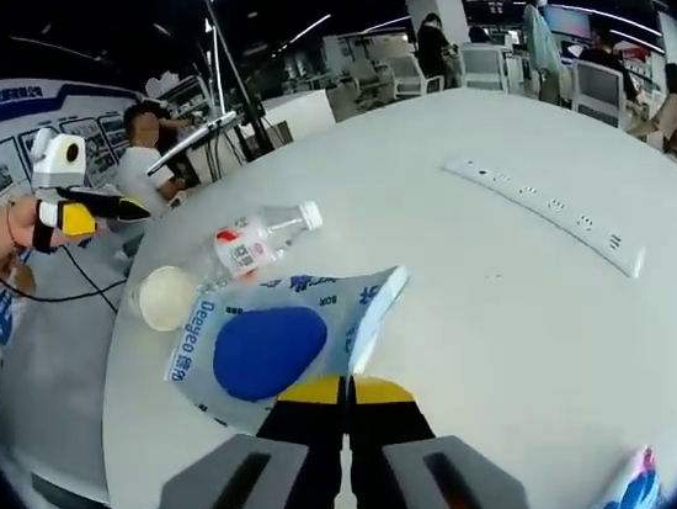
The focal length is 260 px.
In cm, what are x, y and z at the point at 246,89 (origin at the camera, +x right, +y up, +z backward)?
(-27.8, 49.8, -63.4)

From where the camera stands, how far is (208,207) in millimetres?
498

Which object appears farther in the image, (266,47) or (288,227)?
(266,47)

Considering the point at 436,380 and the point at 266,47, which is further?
the point at 266,47

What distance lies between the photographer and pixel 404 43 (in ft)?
12.007

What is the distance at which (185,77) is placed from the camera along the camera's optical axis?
323.9 cm

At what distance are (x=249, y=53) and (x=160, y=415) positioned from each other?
539.5 cm

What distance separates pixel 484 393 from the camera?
0.128 metres

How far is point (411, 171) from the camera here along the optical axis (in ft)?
1.152

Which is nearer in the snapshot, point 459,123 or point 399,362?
point 399,362

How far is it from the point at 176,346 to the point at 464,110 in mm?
745

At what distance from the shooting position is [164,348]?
0.235 m

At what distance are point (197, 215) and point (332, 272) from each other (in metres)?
0.394

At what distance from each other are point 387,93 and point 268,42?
98.53 inches

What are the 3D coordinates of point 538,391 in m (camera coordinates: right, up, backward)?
(0.128, -0.088, -0.112)

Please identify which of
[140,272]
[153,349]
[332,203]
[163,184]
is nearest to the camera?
[153,349]

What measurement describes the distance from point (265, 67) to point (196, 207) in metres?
4.923

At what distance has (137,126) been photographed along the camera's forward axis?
106.1 cm

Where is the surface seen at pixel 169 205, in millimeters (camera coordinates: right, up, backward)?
(-1008, 295, -1291)

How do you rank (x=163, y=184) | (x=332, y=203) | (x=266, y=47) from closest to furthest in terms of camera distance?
(x=332, y=203), (x=163, y=184), (x=266, y=47)

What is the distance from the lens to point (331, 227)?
0.304 metres

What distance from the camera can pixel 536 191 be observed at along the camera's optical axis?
24.5cm

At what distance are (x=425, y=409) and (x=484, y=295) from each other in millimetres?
100
